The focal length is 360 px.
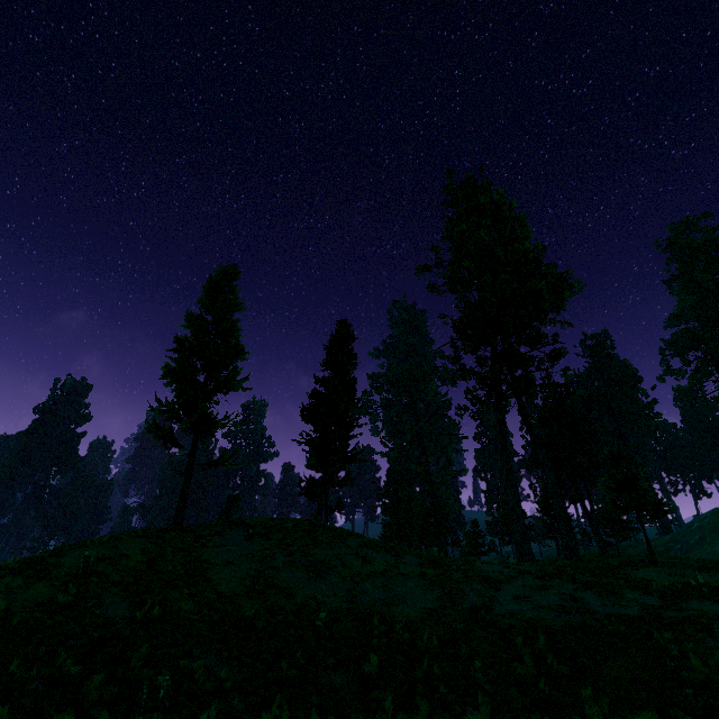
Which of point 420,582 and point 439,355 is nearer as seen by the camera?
point 420,582

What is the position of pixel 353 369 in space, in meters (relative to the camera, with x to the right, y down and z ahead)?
(-0.50, 0.78, 29.36)

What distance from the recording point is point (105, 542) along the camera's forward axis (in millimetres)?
14211

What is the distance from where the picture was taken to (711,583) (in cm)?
1448

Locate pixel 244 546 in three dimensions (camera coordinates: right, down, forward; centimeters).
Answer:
(-493, 801, 1539)

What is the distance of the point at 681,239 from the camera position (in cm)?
5891

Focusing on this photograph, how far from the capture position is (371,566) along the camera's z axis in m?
16.2

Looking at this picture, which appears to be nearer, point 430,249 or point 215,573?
point 215,573

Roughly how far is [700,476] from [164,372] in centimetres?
9627

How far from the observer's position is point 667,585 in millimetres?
14328

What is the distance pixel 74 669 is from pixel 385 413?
222 feet

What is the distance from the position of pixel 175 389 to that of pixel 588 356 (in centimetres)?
7163

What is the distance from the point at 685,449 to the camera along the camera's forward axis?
244ft

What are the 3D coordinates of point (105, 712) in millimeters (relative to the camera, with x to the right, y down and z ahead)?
(-3832, 5321, 5414)

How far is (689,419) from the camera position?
2904 inches

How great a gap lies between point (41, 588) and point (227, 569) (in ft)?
18.0

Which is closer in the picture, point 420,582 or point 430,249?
point 420,582

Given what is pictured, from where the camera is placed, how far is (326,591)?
1365 centimetres

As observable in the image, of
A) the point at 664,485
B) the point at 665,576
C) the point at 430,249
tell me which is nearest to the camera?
the point at 665,576

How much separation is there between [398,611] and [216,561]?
712 cm

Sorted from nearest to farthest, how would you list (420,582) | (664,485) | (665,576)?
(420,582)
(665,576)
(664,485)

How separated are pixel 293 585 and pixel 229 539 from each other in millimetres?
3882

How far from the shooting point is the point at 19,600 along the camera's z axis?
390 inches
